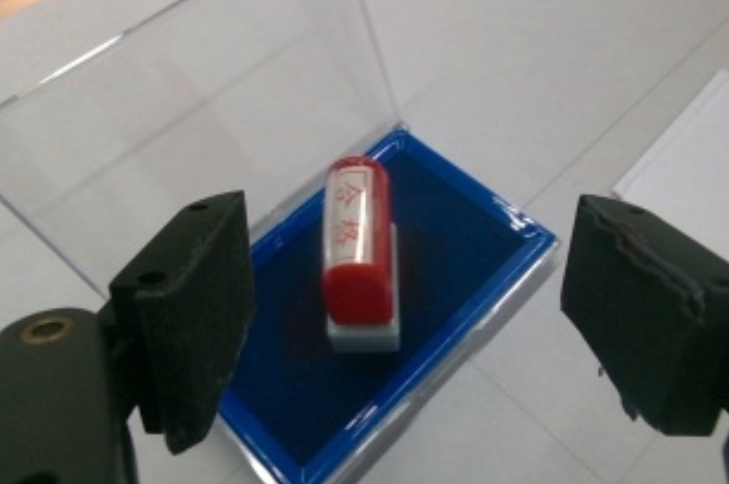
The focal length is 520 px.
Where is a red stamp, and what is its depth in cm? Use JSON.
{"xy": [359, 247], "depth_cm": 13.7}
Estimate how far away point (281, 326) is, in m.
0.186
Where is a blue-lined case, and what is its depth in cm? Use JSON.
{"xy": [466, 252], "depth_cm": 19.7}
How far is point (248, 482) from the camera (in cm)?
17.5
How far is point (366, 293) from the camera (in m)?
0.145
